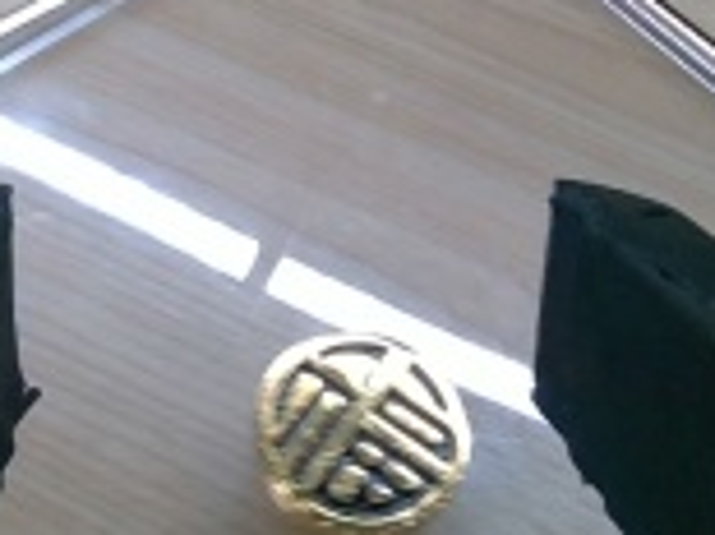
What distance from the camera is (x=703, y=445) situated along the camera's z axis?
80 mm

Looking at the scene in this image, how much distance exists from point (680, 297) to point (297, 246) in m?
0.13

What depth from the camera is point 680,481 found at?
8.4cm

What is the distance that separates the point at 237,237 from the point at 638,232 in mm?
123

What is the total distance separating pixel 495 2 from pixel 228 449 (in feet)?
0.41

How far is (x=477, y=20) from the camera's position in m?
0.24

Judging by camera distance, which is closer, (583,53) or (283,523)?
(283,523)

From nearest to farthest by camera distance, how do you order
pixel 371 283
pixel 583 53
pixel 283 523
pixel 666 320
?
1. pixel 666 320
2. pixel 283 523
3. pixel 371 283
4. pixel 583 53

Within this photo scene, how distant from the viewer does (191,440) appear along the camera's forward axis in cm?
18.6

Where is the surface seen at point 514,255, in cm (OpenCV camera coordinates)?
(3.1, -0.3, 21.1)

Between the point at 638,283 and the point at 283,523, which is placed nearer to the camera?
the point at 638,283

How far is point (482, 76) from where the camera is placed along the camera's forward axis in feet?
0.76

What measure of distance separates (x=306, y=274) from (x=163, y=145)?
4.3 centimetres

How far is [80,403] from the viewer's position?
0.612 feet

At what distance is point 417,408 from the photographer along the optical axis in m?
0.17

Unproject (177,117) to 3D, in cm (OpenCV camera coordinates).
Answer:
(-4.0, -3.3, 21.7)

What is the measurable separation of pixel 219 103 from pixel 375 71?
36mm

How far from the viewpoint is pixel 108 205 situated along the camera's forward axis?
206 mm

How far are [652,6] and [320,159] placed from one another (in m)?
0.09

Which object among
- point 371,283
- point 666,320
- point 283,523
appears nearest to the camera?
point 666,320

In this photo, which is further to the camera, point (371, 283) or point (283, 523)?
point (371, 283)

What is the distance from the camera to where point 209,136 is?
21.6cm

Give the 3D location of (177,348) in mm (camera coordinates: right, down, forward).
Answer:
(-35, 16, 194)
